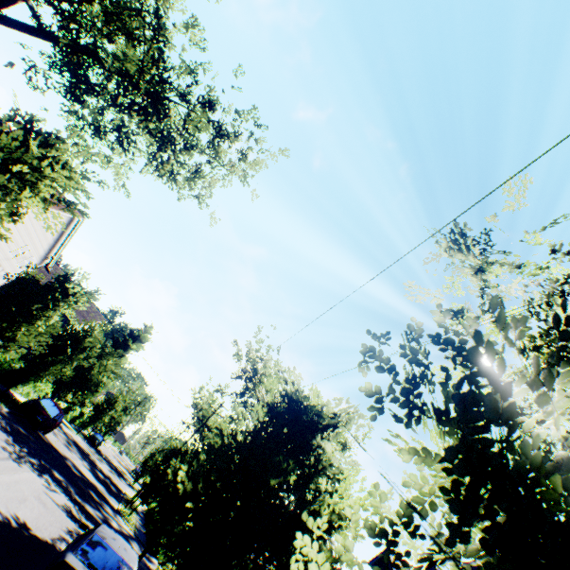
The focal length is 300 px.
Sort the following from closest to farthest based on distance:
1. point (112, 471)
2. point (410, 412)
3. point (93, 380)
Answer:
point (410, 412), point (93, 380), point (112, 471)

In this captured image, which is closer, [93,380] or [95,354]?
[95,354]

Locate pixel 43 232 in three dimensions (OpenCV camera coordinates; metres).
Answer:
(-23.04, -5.08, 29.19)

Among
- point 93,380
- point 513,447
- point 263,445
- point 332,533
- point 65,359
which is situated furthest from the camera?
point 93,380

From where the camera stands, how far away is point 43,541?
9.54 meters

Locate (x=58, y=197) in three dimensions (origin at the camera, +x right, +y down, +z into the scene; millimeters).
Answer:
(-6725, -2621, 9057)

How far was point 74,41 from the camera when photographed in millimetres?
10716

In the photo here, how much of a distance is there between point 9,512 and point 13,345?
6.93m

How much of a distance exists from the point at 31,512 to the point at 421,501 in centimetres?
1413

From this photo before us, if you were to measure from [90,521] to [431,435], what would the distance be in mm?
19861

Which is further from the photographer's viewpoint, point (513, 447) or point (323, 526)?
point (323, 526)

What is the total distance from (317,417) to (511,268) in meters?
5.62

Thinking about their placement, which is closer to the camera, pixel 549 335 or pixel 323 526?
pixel 323 526

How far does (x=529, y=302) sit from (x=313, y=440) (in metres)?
5.69

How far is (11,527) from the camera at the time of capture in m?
8.54

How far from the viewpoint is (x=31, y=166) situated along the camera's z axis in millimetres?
8289

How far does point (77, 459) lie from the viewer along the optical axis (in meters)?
25.9

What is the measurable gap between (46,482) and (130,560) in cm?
994

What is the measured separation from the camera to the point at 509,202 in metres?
6.72

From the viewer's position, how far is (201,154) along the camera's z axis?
46.9 feet

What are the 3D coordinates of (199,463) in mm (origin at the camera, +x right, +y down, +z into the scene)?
(-1938, 4084, 7056)

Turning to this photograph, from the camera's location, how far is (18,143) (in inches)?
282

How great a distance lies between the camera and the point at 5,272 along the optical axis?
29.6 m
